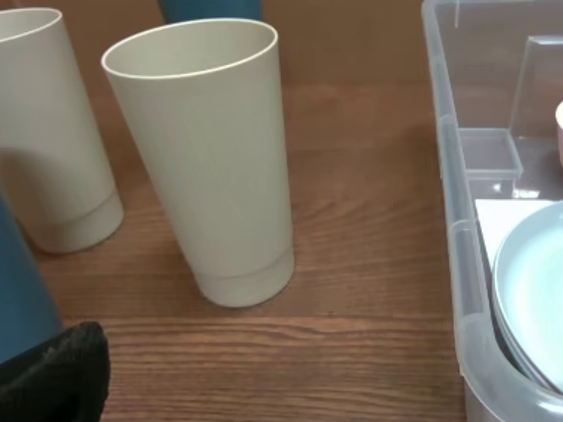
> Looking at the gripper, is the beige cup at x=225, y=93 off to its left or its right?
left
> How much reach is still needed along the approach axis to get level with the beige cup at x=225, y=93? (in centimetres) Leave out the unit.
14.8
